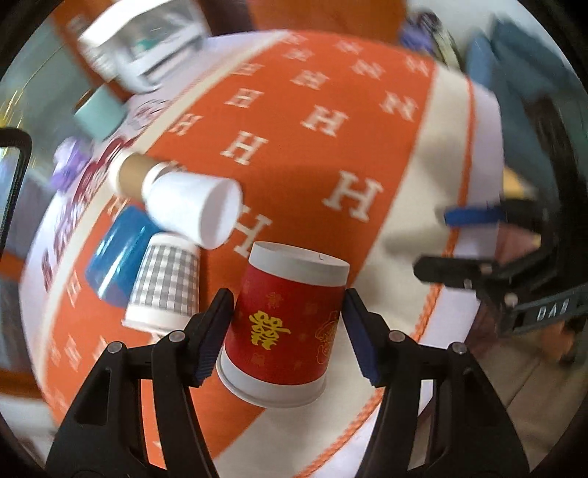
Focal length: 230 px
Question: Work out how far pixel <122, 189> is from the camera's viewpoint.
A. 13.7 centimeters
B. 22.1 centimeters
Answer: B. 22.1 centimeters

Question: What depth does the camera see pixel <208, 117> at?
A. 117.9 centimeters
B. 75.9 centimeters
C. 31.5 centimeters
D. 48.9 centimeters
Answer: C. 31.5 centimeters

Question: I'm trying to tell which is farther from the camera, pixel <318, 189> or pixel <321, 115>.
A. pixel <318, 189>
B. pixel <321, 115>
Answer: B. pixel <321, 115>

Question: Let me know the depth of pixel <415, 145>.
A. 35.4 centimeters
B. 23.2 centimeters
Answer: B. 23.2 centimeters

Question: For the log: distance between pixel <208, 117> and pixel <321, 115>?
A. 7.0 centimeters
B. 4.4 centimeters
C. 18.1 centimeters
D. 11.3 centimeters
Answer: C. 18.1 centimeters

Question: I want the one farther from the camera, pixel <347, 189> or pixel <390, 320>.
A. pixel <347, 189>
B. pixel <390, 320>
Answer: A. pixel <347, 189>

